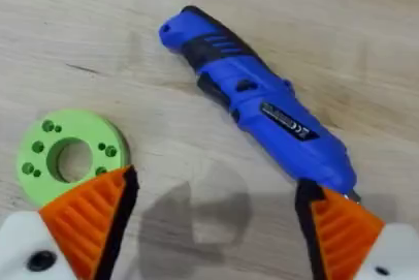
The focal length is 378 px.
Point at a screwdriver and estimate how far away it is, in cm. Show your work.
Location: (256, 91)
Edge pixels: (176, 16), (353, 193)
Size in the image = √((353 - 176)² + (193 - 16)²) = 250 px
Real size ≈ 20.3 cm
Distance = focal length · real size / size in the image = 378 · 20.3 / 250 = 30.7 cm
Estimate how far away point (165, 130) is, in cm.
33.2
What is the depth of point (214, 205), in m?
0.322
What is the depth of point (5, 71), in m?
0.341
